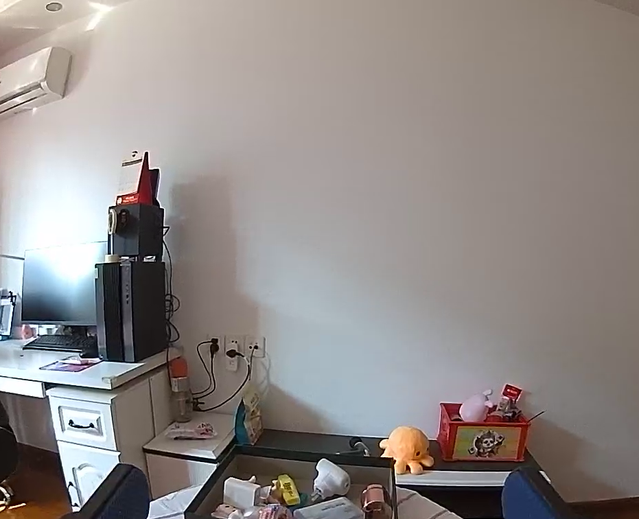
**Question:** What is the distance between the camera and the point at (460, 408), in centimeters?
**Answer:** About 147.7 cm from the camera.

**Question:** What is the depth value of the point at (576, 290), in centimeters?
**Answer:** 154.5 cm, roughly.

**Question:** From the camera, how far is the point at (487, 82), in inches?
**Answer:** 64.7 in or so.

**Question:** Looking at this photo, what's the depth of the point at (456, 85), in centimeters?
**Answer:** The camera is 165.8 cm from the point at (456, 85).

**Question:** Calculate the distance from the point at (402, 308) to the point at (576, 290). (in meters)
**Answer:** About 0.765 m apart.

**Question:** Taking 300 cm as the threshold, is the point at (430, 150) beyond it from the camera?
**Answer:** No

